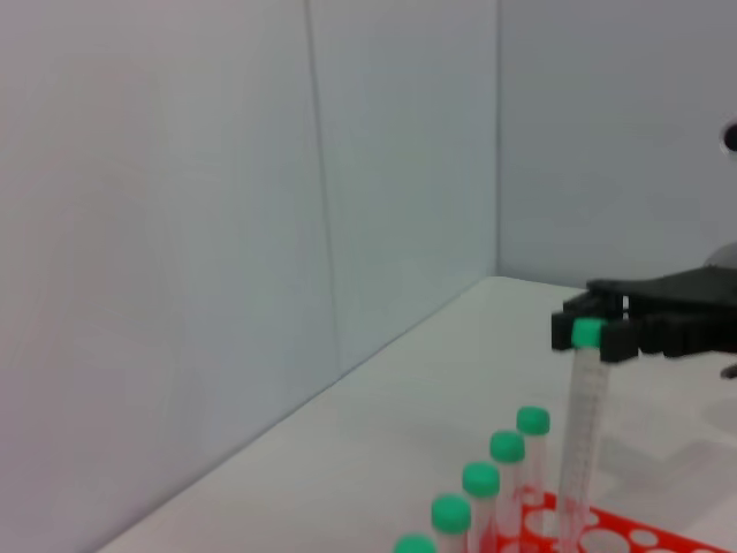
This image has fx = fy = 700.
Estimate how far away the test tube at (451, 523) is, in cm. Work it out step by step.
Actual span: about 2.0 cm
Endpoints: (432, 523), (470, 523)
Span in pixels = 470 - 432 = 38 px
Distance from the camera = focal length * actual span / span in pixels = 700 * 2.0 / 38 = 36.8 cm
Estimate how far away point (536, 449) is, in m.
0.45
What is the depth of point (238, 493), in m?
0.57
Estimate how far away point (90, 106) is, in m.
0.44
